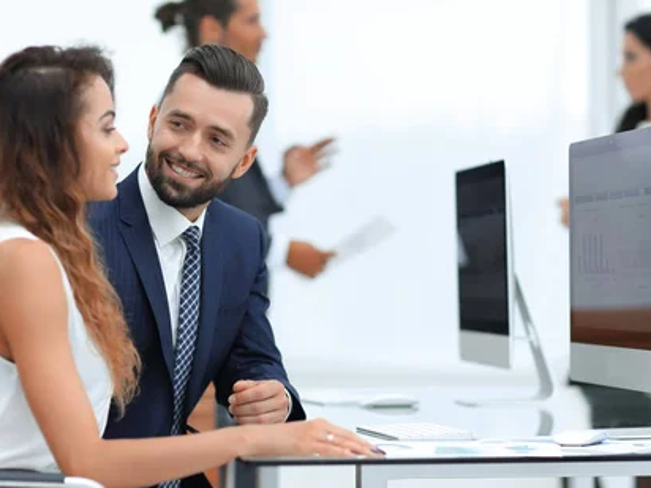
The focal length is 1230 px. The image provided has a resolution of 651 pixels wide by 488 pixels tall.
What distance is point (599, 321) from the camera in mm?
2382

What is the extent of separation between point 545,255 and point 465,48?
939mm

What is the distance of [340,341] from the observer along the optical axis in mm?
5163

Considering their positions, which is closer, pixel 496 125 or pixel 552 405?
pixel 552 405

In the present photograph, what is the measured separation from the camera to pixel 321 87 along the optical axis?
5.10 metres

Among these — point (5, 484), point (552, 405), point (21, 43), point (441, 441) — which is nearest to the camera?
point (5, 484)

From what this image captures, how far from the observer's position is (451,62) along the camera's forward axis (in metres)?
5.20

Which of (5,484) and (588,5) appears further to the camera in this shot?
(588,5)

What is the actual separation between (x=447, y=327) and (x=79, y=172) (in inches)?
142

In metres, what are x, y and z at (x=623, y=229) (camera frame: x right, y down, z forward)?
(0.55, -0.03, 2.28)

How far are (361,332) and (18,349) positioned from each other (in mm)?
3598

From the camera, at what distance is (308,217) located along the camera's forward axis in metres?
5.12

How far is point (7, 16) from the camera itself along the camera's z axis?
4.97m

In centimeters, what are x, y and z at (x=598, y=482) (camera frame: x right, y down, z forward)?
(79, 69, 360)

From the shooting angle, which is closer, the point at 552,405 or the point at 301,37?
the point at 552,405

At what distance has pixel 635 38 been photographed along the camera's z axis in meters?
4.21

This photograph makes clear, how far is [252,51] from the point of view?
3.90 metres

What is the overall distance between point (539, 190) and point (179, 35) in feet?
5.67

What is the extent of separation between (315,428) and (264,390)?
35 centimetres

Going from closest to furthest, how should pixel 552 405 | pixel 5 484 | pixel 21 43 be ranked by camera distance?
1. pixel 5 484
2. pixel 552 405
3. pixel 21 43

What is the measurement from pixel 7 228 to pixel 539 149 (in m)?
3.81

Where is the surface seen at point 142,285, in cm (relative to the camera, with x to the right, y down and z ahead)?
(-32, 7, 214)

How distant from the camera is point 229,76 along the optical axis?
7.45ft
